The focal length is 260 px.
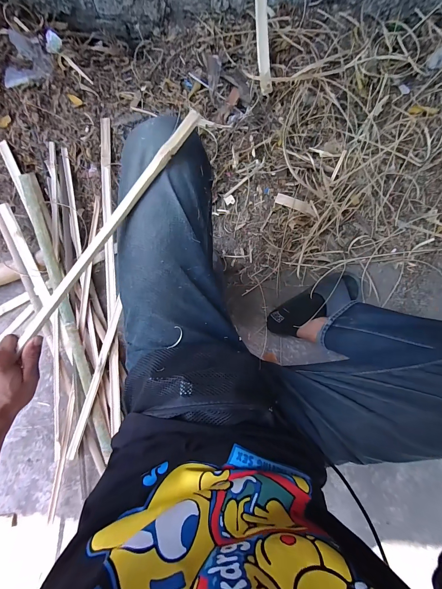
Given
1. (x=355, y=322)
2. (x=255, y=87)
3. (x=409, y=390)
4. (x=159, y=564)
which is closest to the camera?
(x=159, y=564)

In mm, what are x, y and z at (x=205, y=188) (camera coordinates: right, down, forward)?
(-23, -162, 403)

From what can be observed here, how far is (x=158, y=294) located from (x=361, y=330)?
1.430ft

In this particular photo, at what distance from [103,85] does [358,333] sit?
0.94 m

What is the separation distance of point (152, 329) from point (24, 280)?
0.57m

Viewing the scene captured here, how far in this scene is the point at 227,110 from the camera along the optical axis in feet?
2.45

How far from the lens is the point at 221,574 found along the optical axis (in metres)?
0.20

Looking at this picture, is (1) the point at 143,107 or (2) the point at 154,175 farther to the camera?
(1) the point at 143,107

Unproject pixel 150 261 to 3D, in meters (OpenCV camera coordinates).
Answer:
(-0.099, -0.046, 0.375)

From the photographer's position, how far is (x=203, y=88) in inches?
29.76

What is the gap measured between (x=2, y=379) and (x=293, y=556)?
40.4cm

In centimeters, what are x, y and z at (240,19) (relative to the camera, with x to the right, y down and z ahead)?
(5.3, -75.4, 72.8)

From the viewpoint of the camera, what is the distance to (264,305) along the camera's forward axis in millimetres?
801

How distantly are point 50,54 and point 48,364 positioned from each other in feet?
2.84

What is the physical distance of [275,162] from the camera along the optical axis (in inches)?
29.69

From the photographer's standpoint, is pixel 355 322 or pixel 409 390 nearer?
pixel 409 390

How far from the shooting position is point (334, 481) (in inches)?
31.86

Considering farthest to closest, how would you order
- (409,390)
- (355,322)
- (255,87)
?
(255,87), (355,322), (409,390)

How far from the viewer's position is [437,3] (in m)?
0.69

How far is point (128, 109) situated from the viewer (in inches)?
29.93

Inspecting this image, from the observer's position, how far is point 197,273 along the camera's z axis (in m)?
0.41

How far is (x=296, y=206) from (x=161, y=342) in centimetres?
57.8

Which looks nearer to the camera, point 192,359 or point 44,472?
point 192,359
